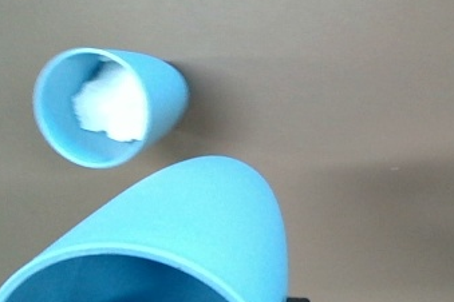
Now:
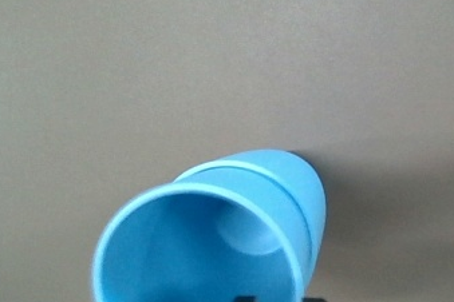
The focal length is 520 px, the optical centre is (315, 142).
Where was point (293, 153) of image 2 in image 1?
[167, 62]
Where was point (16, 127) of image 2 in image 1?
out of view
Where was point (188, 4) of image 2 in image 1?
out of view
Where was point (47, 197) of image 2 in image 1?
out of view
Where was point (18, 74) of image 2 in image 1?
out of view
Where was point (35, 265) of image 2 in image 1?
out of view
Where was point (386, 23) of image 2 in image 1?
out of view
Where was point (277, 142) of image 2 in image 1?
[156, 53]
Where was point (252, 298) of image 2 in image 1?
on the gripper
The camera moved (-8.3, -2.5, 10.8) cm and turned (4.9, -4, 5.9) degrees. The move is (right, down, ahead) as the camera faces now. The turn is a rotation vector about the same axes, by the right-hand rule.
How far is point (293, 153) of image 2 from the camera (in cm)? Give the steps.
Same point in image 1: (167, 62)
Lens distortion: small
Corrected for the turn = (167, 62) rotated by (-4.9, 4, -5.9) degrees = (202, 121)
Parallax in x = 202 − 293 = -91 px
Pixels from centre = 202 − 315 = -113 px
Depth = (focal length × move right − pixels from centre × move ahead) / parallax = (520 × (-8.3) − (-113) × 10.8) / (-91) = (-4316 − (-1220.4)) / (-91) = -3095.6 / (-91) = 34.0 cm
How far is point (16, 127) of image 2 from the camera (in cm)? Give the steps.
Same point in image 1: out of view, so can't triangulate
Depth by eye ≈ 36.8 cm
